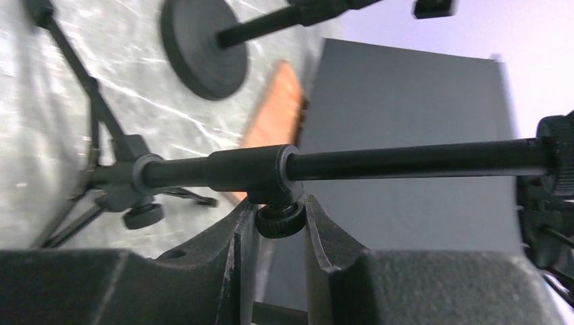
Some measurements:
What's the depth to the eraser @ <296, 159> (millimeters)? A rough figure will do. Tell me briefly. This photo doesn't show any eraser.
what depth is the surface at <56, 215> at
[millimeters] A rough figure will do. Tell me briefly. 176 mm from the camera.
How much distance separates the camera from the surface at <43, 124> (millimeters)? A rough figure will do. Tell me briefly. Looks like 174 mm.
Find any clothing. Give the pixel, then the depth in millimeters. I can't spot any clothing.
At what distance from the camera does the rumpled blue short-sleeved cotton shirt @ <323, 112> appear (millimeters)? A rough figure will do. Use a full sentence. I'd need a view that shows the rumpled blue short-sleeved cotton shirt, and this one doesn't.
